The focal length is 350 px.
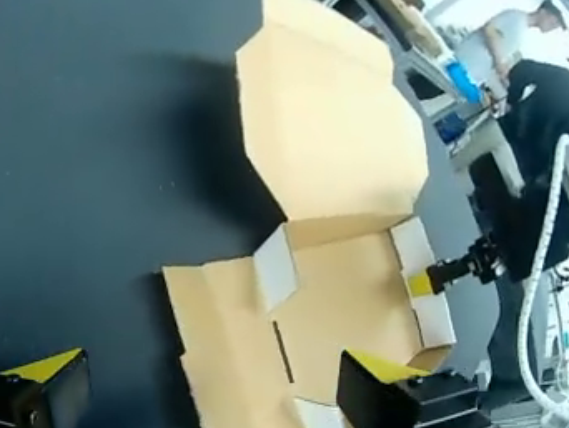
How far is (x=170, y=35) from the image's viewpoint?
289mm

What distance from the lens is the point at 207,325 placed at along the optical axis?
7.70 inches

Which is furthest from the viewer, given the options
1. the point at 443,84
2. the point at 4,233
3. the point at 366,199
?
the point at 443,84

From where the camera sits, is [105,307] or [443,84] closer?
[105,307]

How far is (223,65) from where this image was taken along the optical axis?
1.043ft

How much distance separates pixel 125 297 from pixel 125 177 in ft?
0.249

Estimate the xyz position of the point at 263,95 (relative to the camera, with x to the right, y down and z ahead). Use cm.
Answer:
(-1.1, -7.2, 20.6)

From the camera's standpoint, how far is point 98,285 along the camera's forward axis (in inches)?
6.45

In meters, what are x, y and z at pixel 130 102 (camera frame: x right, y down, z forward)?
(-0.108, -0.083, 0.227)

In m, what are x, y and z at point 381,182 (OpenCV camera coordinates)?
(0.088, -0.029, 0.308)

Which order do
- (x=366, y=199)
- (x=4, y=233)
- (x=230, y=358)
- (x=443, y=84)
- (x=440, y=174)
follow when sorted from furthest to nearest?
(x=443, y=84), (x=440, y=174), (x=366, y=199), (x=230, y=358), (x=4, y=233)

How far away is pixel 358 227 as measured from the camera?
31.1 cm

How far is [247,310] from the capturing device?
0.722 ft

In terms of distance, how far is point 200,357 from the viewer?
183 mm

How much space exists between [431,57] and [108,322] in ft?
5.515

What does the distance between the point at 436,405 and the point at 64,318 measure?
0.541ft

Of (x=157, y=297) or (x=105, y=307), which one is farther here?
(x=157, y=297)

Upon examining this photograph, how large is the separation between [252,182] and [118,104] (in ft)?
0.385

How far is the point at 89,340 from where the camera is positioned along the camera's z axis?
14.8 cm

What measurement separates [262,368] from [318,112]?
0.584ft

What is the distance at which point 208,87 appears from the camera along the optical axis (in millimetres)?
289

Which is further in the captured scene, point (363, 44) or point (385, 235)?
point (385, 235)

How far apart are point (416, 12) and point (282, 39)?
1835mm
